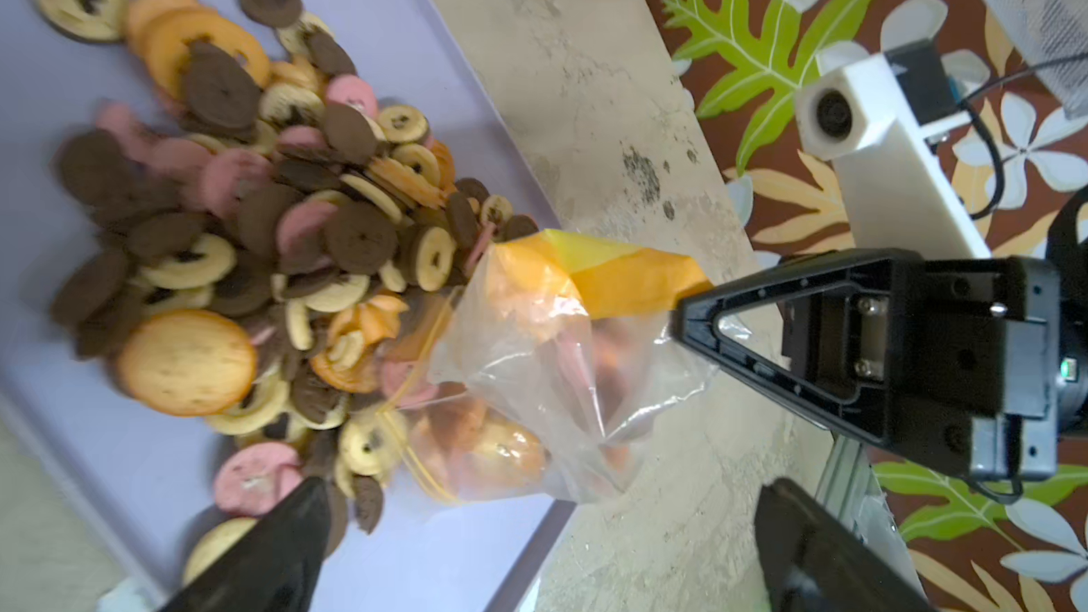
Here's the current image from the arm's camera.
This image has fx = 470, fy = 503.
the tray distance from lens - 7.3 inches
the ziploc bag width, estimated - 4.1 inches
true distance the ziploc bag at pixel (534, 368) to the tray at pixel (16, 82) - 9.1 inches
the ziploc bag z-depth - 6.4 inches
